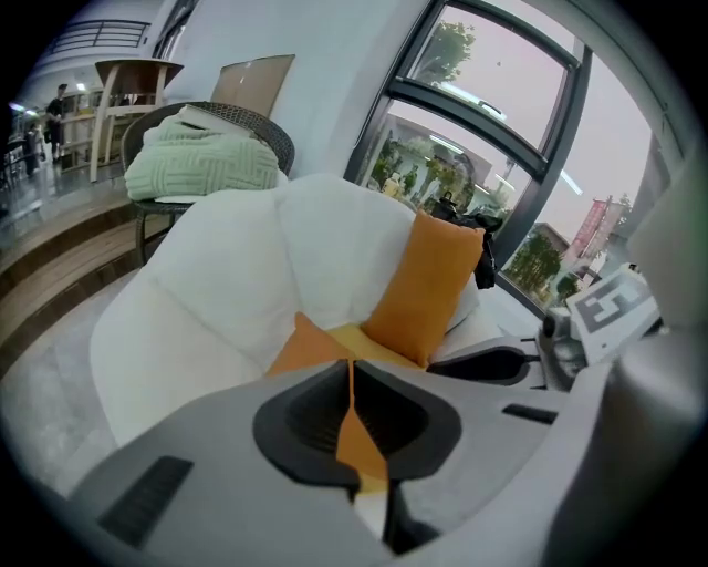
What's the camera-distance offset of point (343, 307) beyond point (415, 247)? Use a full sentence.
Relative to point (415, 247), point (343, 307) is further back by 2.2 inches.

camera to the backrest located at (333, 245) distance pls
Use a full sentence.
The camera depth at the backrest located at (333, 245) is 14.7 inches.

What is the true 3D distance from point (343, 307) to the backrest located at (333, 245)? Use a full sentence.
The distance from point (343, 307) to the backrest located at (333, 245) is 6.3 inches.

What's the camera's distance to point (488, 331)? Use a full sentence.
The distance between the lens and point (488, 331) is 15.9 inches.

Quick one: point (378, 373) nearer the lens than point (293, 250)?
Yes

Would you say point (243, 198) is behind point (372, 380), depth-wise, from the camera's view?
Yes

